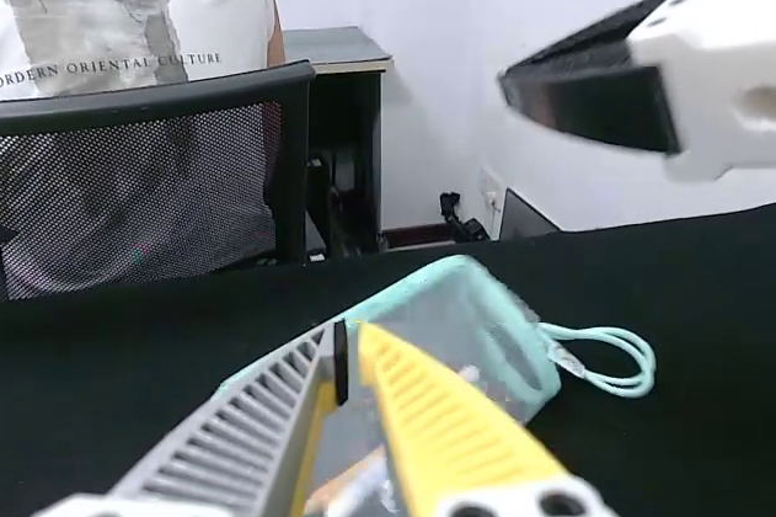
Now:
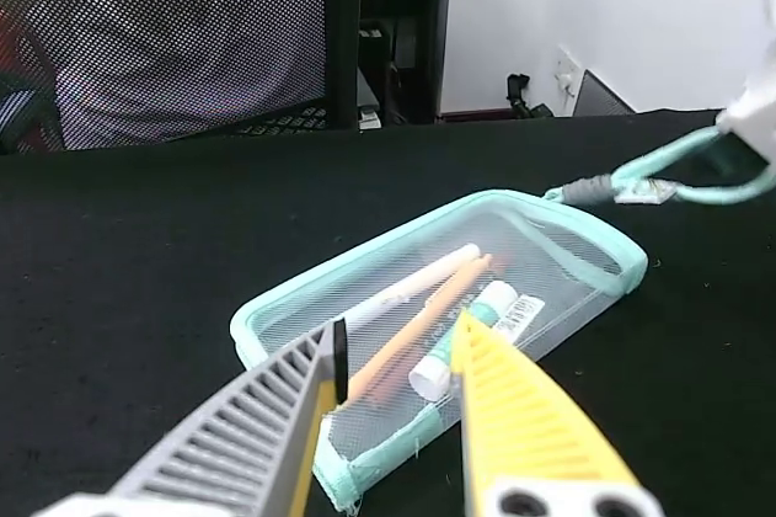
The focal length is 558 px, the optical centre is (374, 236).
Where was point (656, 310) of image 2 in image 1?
[570, 414]
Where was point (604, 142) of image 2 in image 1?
[517, 265]
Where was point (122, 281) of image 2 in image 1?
[93, 431]
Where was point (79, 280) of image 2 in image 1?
[52, 433]
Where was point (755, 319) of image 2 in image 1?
[652, 414]
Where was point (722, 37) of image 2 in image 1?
[617, 156]
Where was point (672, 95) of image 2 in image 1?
[584, 206]
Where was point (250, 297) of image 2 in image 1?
hidden
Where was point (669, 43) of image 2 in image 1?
[575, 162]
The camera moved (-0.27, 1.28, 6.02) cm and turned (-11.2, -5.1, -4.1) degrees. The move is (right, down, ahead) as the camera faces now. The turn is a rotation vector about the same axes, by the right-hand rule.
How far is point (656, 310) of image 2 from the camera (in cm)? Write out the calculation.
In image 1: (570, 414)
Lens distortion: small
With the camera's turn undone = (570, 414) rotated by (11.2, 5.1, 4.1) degrees = (608, 318)
Shift in x = 608 − 656 = -48 px
Pixels from centre = 608 − 374 = 234 px
Depth = (focal length × move right − pixels from centre × move ahead) / shift = (558 × (-0.27) − 234 × 6.02) / (-48) = (-150.66 − 1408.68) / (-48) = -1559.34 / (-48) = 32.5 cm
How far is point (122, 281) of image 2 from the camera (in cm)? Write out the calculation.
In image 1: (93, 431)
Lens distortion: small
With the camera's turn undone = (93, 431) rotated by (11.2, 5.1, 4.1) degrees = (155, 293)
Shift in x = 155 − 122 = 33 px
Pixels from centre = 155 − 374 = -219 px
Depth = (focal length × move right − pixels from centre × move ahead) / shift = (558 × (-0.27) − (-219) × 6.02) / 33 = (-150.66 − (-1318.38)) / 33 = 1167.72 / 33 = 35.4 cm
